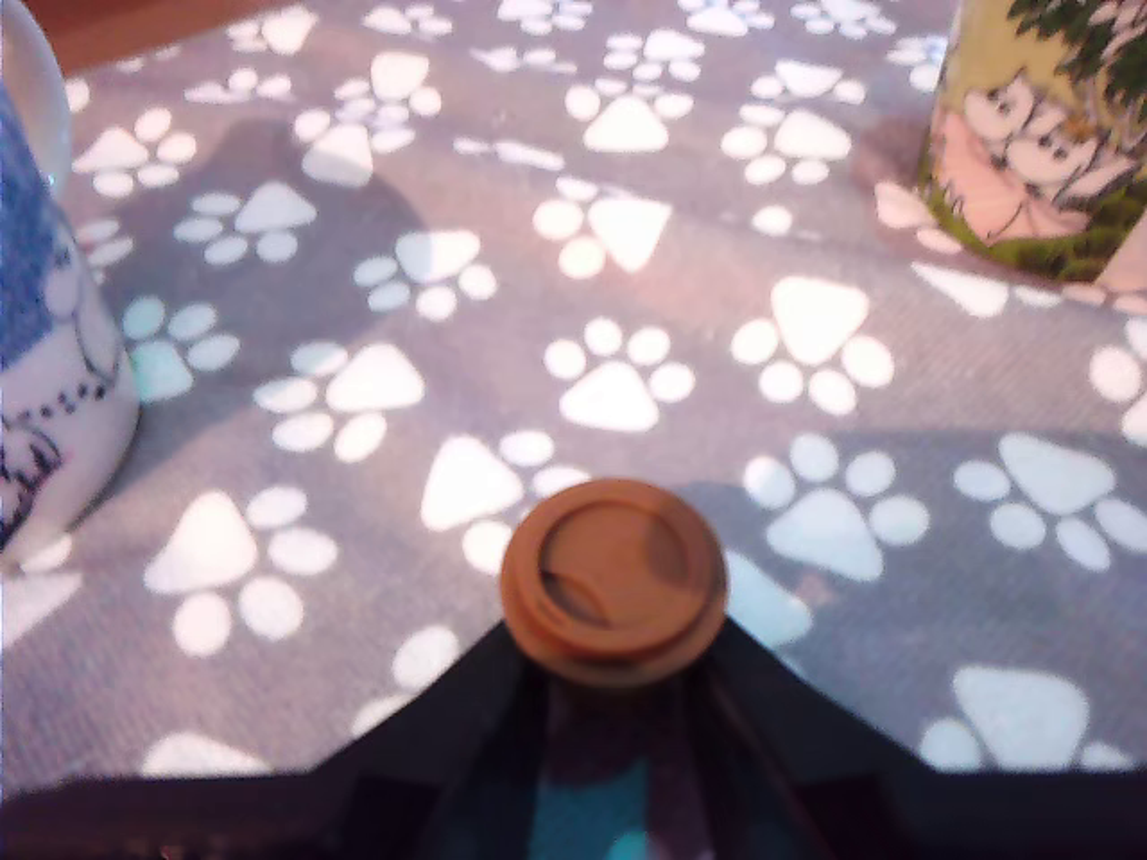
The brown capsule @ (612,577) is approximately 2.9 cm in width.
Relative to the camera, the brown capsule @ (612,577) sits at a depth of 10.4 cm.
